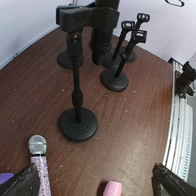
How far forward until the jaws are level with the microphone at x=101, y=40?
about 0.148 meters
